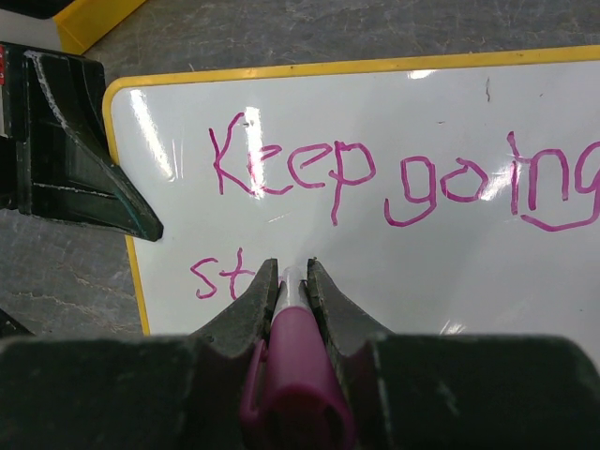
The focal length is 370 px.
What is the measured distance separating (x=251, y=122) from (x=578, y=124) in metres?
0.154

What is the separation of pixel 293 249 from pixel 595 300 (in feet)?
0.503

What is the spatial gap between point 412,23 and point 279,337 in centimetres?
38.9

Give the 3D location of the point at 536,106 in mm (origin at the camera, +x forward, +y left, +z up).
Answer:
(159, -105, 52)

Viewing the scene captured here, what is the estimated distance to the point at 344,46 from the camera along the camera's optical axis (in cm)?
38.3

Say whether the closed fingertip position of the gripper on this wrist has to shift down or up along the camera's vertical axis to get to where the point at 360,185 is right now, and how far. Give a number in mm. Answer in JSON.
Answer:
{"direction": "up", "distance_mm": 40}

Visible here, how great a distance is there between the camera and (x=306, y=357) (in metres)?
0.073

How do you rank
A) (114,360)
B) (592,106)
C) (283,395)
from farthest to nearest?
(592,106) → (283,395) → (114,360)

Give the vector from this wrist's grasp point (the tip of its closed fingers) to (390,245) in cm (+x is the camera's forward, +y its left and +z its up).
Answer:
(4.8, -5.2, 0.8)

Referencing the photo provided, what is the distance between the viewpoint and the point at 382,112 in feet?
0.589

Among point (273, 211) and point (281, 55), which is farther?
point (281, 55)

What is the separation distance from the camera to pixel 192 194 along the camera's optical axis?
227 millimetres

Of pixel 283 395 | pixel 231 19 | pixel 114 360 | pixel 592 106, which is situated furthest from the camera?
pixel 231 19

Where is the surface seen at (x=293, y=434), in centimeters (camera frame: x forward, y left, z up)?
(6.4, 0.1, -3.7)

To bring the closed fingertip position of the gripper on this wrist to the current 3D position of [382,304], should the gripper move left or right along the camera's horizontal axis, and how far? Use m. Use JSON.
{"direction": "right", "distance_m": 0.050}

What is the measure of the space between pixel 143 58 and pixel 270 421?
0.503 metres

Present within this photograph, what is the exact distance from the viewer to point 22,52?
19.8 centimetres

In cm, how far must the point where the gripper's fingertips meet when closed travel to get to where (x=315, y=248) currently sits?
6.4

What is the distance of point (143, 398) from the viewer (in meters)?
0.031

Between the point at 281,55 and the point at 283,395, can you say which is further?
the point at 281,55

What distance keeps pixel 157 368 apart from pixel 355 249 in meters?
0.177

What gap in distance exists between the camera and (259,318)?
0.089m

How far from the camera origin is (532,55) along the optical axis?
15.4 centimetres

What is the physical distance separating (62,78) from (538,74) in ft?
0.820

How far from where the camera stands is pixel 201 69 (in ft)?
1.393

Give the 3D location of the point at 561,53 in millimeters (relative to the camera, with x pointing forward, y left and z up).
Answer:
(151, -109, 71)

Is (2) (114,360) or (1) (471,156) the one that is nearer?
(2) (114,360)
